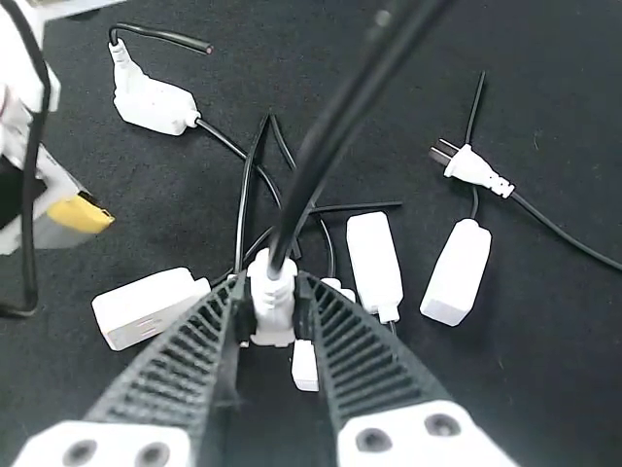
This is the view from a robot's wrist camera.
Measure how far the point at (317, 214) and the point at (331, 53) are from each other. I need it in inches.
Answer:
6 inches
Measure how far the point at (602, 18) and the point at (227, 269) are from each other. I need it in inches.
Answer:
13 inches
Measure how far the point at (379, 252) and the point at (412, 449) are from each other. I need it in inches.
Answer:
6 inches
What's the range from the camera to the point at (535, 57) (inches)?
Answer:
12 inches
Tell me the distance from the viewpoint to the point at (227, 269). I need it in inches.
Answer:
10 inches
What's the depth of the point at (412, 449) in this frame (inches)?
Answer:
3 inches
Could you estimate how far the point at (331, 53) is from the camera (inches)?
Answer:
13 inches
